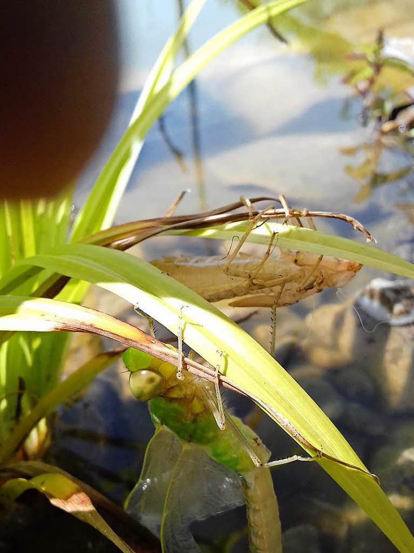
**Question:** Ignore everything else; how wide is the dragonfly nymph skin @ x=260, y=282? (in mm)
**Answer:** around 10 millimetres

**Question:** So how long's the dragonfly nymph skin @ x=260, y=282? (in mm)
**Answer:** around 43 millimetres

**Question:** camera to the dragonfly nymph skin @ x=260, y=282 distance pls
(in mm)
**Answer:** around 155 millimetres

